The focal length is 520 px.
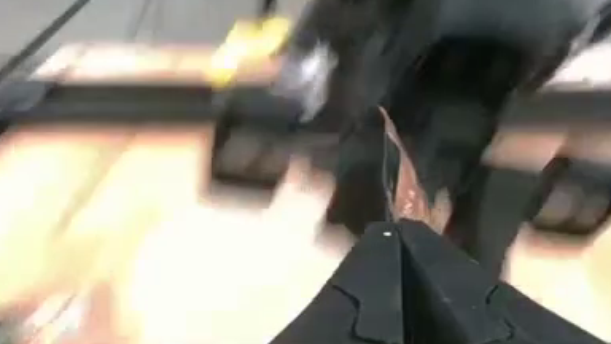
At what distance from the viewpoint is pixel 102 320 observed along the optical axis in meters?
0.36

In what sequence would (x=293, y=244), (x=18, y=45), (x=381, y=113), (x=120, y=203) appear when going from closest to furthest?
(x=381, y=113) → (x=293, y=244) → (x=120, y=203) → (x=18, y=45)

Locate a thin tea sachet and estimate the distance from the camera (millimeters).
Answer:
(396, 177), 181 millimeters

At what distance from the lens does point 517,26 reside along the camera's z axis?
163 millimetres

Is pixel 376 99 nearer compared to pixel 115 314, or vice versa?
pixel 376 99

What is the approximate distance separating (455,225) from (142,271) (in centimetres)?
26.6

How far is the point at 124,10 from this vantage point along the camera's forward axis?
2.88 metres

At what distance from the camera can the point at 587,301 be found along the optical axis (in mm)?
353

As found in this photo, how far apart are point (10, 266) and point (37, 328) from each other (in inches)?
2.83

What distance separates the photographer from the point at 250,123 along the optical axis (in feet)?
0.65

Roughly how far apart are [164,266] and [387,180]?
0.839 ft

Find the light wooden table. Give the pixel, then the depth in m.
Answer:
(148, 249), 0.403 m

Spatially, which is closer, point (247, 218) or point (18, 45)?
point (247, 218)

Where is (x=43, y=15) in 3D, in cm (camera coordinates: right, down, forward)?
(-143.9, -86.9, 289.8)

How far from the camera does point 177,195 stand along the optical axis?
1.479 feet

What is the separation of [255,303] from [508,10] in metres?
0.26

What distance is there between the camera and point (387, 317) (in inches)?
2.60

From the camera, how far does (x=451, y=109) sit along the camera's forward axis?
7.53 inches

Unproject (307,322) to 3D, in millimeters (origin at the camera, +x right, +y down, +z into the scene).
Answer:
(0, 19, 65)
